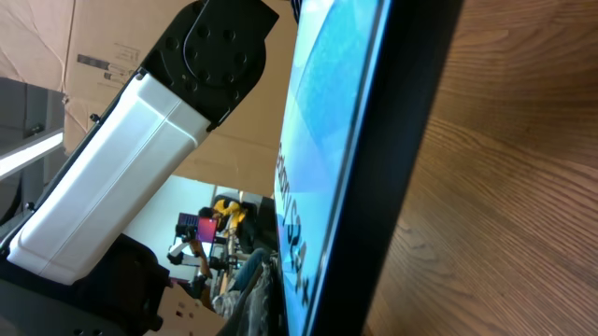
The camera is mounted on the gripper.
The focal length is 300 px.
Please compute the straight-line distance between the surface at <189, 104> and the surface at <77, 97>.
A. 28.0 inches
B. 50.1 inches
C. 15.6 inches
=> A. 28.0 inches
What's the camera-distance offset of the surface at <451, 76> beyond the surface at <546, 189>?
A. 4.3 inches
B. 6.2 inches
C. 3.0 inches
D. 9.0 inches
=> B. 6.2 inches
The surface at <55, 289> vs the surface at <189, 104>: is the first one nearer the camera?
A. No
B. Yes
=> A. No
